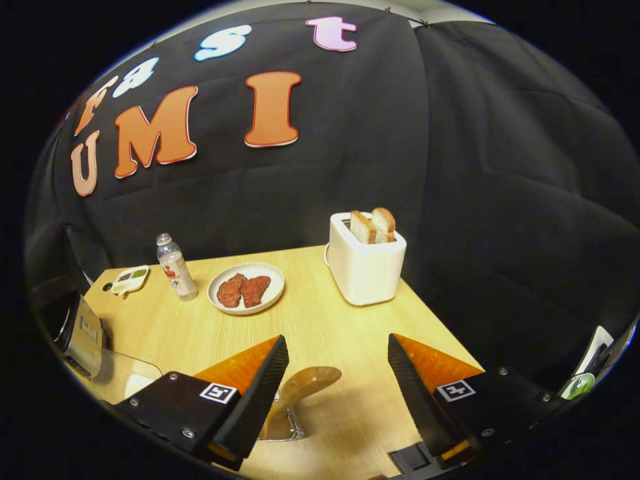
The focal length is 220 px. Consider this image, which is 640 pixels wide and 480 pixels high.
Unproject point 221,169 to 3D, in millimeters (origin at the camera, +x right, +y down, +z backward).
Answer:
(-320, -256, -603)

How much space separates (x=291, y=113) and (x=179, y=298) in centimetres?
70.2

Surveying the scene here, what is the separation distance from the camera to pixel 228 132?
55.0 centimetres

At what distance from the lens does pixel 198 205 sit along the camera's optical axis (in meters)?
0.634

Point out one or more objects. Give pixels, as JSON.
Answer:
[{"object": "chopstick holder", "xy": [284, 427]}]

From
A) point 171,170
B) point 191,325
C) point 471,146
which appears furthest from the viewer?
point 171,170

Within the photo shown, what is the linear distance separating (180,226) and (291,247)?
42.9 cm

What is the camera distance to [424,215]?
74.6cm

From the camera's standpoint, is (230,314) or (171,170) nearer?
(230,314)

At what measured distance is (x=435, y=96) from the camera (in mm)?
528

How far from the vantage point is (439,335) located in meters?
0.328

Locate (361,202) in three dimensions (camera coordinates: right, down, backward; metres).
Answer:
(0.148, -0.156, -0.756)

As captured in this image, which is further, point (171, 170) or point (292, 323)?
point (171, 170)

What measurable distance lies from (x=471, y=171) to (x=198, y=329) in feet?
2.893

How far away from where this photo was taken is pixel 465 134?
478 millimetres

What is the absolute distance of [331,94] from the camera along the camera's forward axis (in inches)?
21.50

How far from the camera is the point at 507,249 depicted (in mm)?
421

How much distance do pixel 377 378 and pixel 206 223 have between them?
2.319 feet
